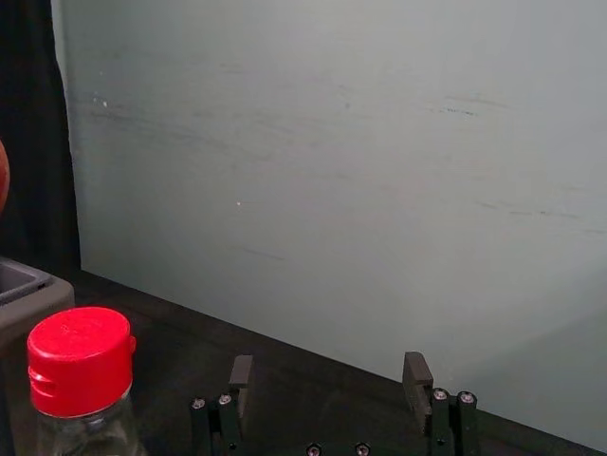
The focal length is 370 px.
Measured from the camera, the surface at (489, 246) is 23.6 inches away.
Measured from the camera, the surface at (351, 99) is 23.7 inches away.
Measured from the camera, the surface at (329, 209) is 26.4 inches away.
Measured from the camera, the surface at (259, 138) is 26.5 inches away.
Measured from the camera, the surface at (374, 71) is 22.8 inches away.
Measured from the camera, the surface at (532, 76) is 20.4 inches away.
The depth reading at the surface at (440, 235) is 24.4 inches.
